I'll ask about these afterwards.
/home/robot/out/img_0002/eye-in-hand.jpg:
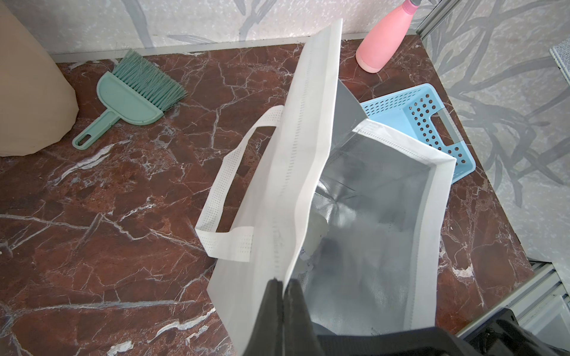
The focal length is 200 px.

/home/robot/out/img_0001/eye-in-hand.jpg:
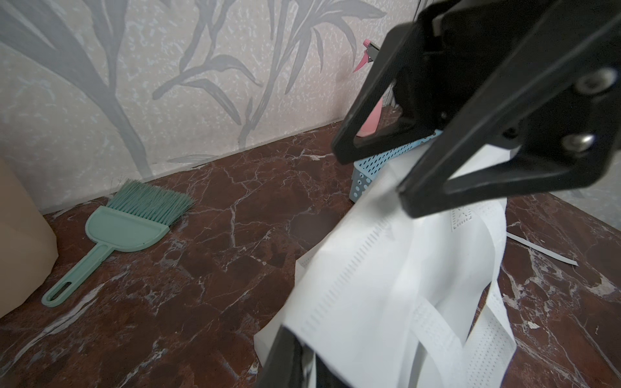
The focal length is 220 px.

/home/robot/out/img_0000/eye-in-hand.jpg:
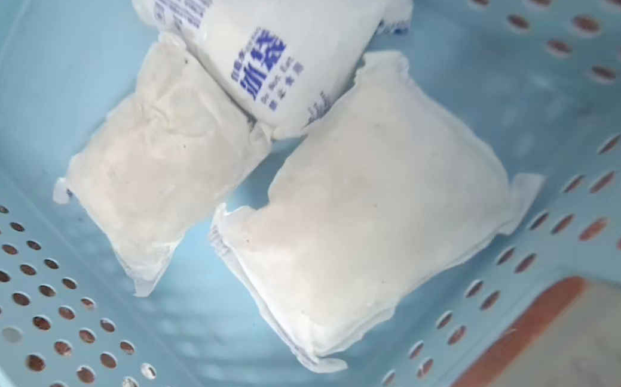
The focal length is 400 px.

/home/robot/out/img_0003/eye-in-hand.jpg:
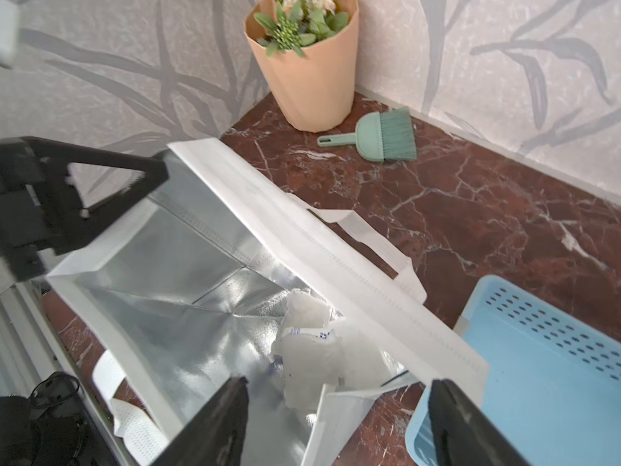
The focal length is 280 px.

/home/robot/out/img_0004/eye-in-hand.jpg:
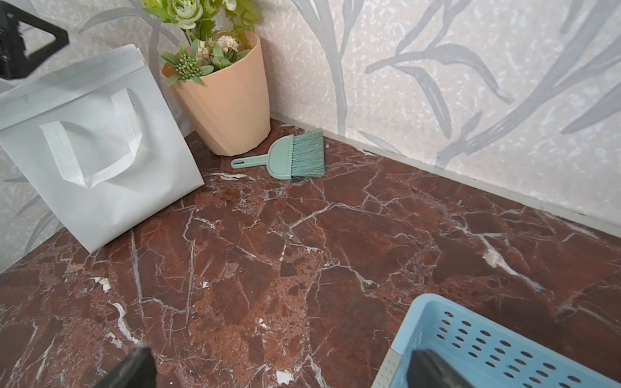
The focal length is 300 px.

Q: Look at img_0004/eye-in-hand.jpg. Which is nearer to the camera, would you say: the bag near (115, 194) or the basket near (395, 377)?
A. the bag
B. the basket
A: B
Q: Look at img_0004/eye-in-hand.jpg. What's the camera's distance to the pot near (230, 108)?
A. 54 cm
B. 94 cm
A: A
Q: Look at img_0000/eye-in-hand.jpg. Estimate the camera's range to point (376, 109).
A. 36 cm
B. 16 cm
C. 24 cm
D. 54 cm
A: B
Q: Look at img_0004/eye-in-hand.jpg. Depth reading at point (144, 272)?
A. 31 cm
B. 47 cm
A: B
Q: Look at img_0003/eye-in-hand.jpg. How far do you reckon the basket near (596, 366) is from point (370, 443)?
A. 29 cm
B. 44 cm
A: A
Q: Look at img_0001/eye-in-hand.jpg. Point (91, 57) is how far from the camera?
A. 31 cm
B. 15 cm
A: A
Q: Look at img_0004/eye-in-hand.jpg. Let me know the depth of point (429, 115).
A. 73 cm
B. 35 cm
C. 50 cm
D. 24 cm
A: C
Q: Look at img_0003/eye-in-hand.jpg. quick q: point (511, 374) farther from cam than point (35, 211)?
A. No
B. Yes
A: B
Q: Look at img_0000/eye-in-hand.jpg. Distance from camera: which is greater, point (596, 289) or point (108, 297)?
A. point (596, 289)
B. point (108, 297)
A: B
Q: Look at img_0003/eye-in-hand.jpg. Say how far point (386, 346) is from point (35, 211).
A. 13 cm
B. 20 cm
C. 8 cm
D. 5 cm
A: B
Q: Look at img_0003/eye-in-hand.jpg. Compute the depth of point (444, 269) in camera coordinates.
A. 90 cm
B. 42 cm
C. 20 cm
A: B
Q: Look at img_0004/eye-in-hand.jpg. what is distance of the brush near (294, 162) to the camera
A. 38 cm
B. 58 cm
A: B
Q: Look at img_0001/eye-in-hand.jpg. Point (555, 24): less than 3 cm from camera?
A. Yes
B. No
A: B
